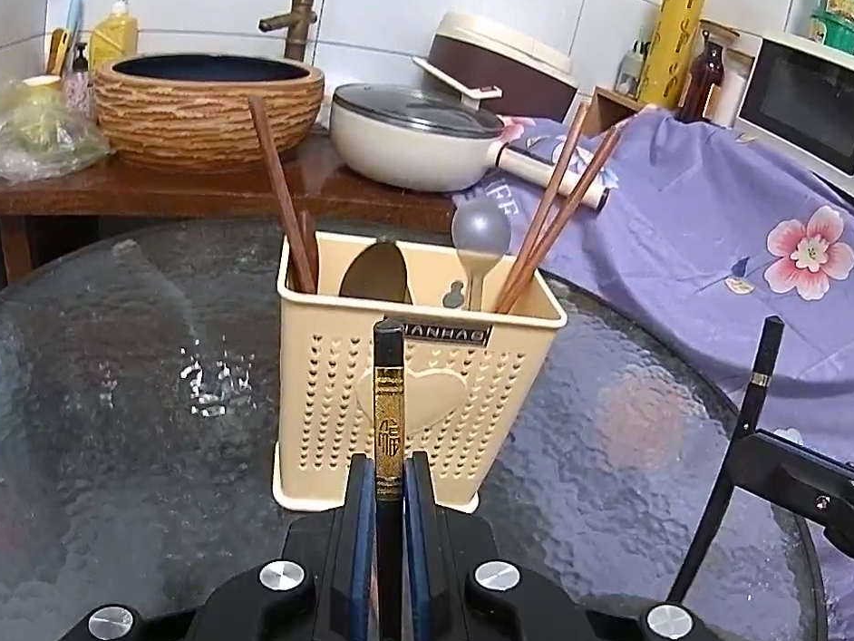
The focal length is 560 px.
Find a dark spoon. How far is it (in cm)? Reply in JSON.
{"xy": [376, 273], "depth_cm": 31.0}
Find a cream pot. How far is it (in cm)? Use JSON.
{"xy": [417, 137], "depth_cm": 76.4}
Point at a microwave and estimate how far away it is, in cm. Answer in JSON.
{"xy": [839, 114], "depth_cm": 68.6}
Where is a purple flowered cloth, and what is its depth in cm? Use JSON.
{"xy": [802, 277], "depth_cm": 68.2}
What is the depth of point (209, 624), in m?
0.065
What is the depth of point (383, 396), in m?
0.108
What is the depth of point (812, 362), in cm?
60.5
